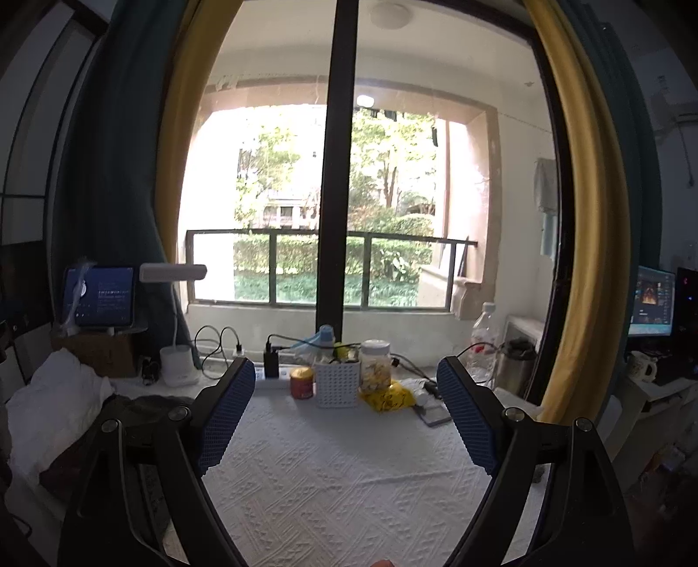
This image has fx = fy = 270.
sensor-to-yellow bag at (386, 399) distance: 53.2cm.
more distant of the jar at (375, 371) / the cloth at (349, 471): The jar.
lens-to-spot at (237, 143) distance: 68.7cm.
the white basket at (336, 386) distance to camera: 54.7cm.
